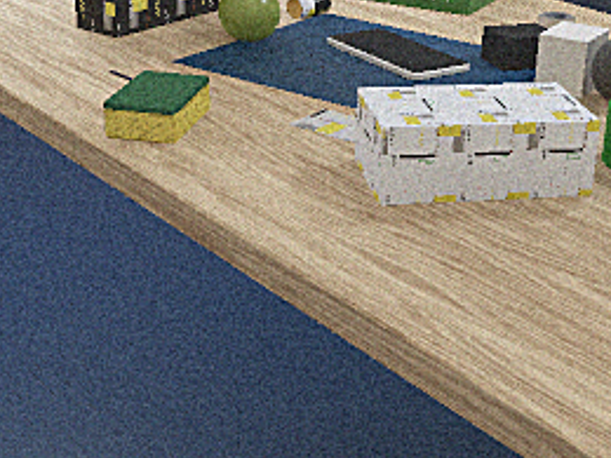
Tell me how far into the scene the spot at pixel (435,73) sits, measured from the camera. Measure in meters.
Approx. 1.15 m
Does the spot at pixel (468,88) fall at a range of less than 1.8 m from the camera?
Yep
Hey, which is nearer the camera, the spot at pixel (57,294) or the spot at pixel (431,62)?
The spot at pixel (431,62)
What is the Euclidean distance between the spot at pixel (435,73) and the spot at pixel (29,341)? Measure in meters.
Approx. 1.00 m
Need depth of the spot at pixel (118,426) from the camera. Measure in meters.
Approx. 1.68 m
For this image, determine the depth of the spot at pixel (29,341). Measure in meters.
Approx. 1.89 m
